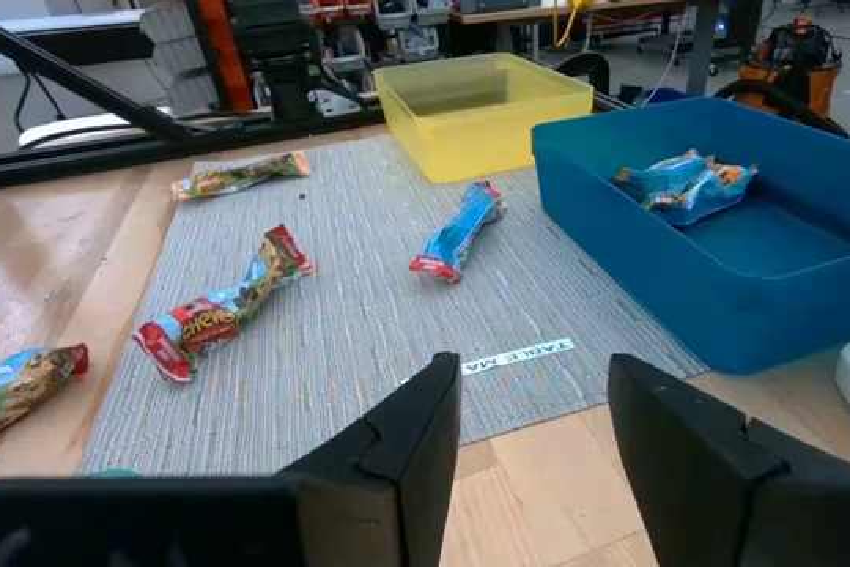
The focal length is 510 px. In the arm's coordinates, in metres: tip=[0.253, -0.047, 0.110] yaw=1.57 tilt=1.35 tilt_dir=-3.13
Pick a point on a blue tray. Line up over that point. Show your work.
Blue tray: at (756, 281)
Spot straight below the gripper: below the image
Offset right in the image ≈ 0.105 m
Offset up in the image ≈ 0.110 m
Image right, in the arm's axes = (cos(yaw), sin(yaw)) = (cos(1.57), sin(1.57)) = (0.001, 1.000)
Image up, in the arm's axes = (-sin(yaw), cos(yaw)) = (-1.000, 0.001)
Move = offset right · image right + offset up · image up = 0.105 · (0.001, 1.000) + 0.110 · (-1.000, 0.001) = (-0.110, 0.105) m
New position = tip + move = (0.253, -0.047) + (-0.110, 0.105) = (0.143, 0.058) m
Length of the move = √((-0.110)² + 0.105²) = 0.152 m
Lined up to begin with (within 0.02 m)? 0.152 ≥ 0.02, so no
